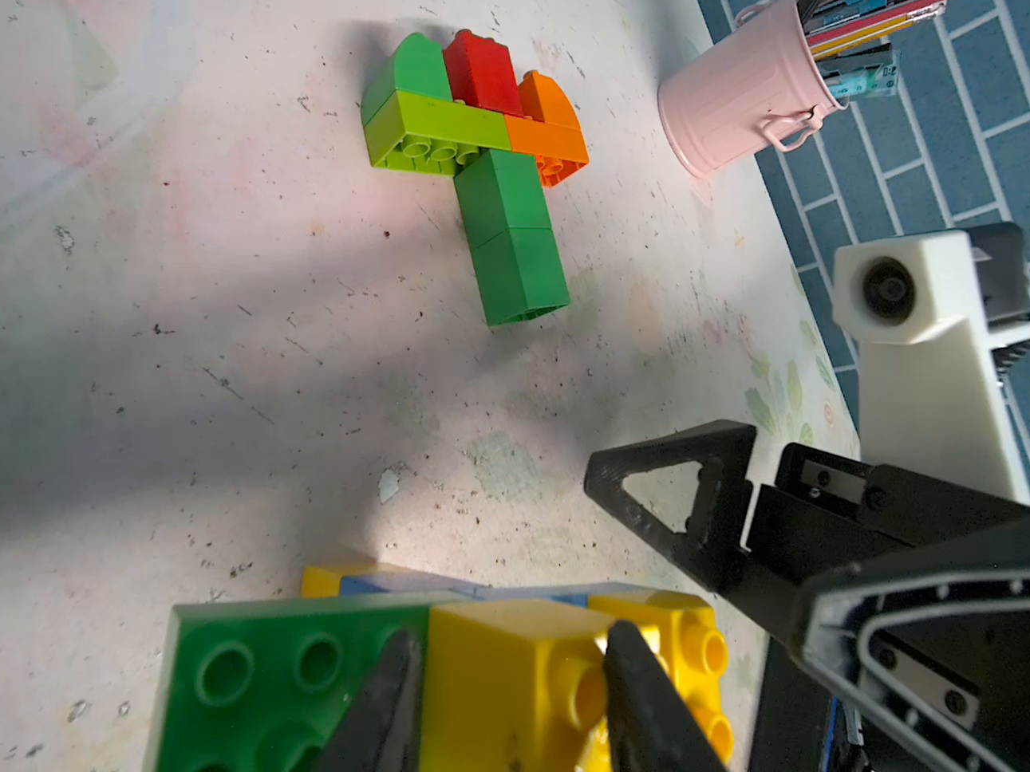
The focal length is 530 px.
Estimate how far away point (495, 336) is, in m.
0.284
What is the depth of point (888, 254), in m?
0.157
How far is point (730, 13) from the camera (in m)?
0.636
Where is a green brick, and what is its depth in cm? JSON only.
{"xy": [500, 191], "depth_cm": 26.6}
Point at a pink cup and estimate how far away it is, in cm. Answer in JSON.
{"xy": [745, 99], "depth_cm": 41.9}
